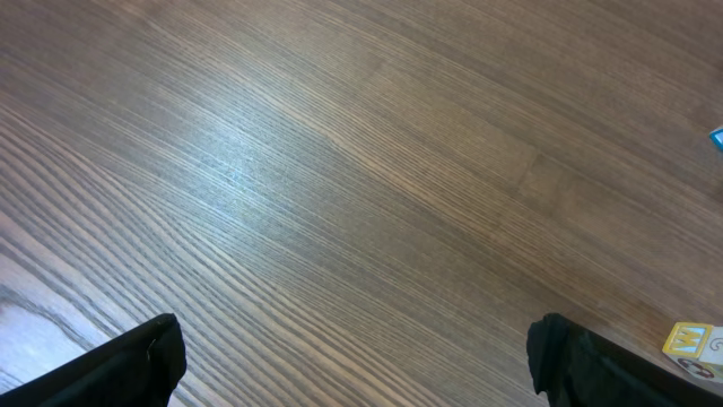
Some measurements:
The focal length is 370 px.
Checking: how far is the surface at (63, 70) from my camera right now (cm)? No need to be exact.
Around 32 cm.
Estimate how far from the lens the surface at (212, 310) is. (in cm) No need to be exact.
About 28 cm from the camera.
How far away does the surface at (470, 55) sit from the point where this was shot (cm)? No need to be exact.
The surface at (470, 55) sits about 35 cm away.
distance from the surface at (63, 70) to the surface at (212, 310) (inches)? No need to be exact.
10 in or so.
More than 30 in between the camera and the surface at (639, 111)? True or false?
False
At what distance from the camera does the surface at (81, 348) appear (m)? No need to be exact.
Maybe 0.27 m.
